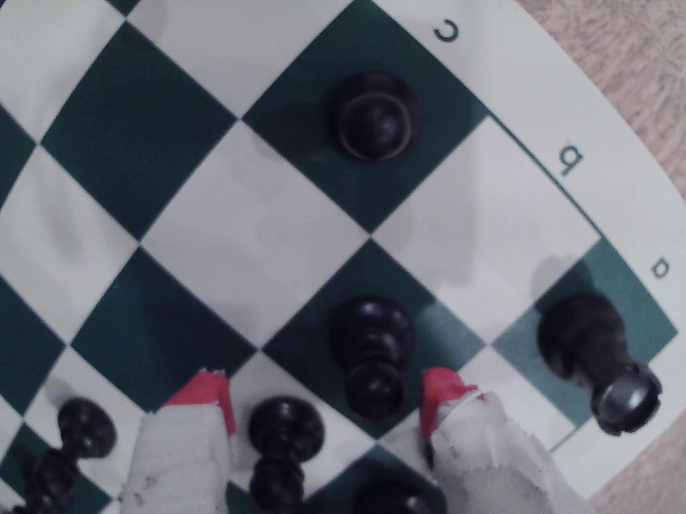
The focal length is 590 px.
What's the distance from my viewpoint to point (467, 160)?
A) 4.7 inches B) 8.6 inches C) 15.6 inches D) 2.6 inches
A) 4.7 inches
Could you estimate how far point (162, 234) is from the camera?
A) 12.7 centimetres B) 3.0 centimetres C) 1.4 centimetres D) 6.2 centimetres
A) 12.7 centimetres
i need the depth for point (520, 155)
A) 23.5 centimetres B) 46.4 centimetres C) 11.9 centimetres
C) 11.9 centimetres
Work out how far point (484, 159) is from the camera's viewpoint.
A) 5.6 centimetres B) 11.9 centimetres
B) 11.9 centimetres
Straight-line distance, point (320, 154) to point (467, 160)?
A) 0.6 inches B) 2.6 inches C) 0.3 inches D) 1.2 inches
D) 1.2 inches
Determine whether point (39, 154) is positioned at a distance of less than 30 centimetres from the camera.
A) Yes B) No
A) Yes
